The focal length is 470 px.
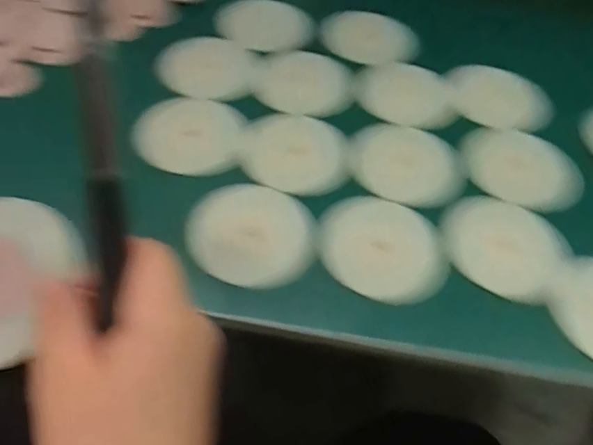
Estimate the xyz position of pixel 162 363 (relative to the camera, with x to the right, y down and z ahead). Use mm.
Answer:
(-55, 58, 194)

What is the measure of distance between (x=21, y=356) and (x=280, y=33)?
393mm

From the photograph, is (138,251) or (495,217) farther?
(495,217)

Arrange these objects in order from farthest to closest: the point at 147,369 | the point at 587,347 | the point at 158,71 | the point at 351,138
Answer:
1. the point at 158,71
2. the point at 351,138
3. the point at 587,347
4. the point at 147,369

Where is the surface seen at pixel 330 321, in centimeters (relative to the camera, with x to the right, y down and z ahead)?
(2.5, 7.4, 35.0)

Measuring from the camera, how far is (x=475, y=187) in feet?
1.286

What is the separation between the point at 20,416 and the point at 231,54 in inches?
14.53

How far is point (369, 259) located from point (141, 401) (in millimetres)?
206

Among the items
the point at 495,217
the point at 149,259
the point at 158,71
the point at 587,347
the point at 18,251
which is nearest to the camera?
the point at 149,259

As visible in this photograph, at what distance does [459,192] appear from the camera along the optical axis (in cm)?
39.0

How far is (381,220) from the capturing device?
36.7 cm

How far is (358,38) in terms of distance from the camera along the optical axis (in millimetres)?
487

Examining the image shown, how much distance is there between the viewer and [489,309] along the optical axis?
344mm

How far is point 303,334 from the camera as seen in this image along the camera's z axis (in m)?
0.323

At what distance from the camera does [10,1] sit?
1.512ft

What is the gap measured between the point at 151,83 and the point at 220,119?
5.10 inches

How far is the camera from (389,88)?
18.23 inches

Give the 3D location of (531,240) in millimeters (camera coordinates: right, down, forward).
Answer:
(184, 14, 369)

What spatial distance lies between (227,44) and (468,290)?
331 mm

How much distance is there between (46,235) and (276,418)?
0.298m

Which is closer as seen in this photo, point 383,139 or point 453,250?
point 453,250

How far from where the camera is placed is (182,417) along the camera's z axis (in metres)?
0.194
